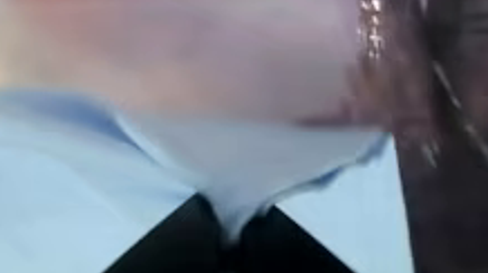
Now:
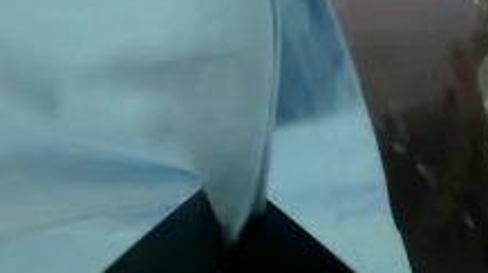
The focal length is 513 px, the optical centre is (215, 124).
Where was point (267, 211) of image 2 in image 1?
on the gripper
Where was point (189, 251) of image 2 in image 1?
on the gripper
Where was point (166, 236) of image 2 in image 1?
on the gripper
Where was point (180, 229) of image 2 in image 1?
on the gripper
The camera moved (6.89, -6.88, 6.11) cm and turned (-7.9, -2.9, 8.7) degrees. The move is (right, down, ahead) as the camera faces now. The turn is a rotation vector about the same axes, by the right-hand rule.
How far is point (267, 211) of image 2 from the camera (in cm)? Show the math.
In image 1: it moves with the camera, so can't triangulate
Estimated depth ≈ 13.6 cm
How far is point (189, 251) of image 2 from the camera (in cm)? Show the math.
In image 1: it moves with the camera, so can't triangulate
Estimated depth ≈ 11.0 cm
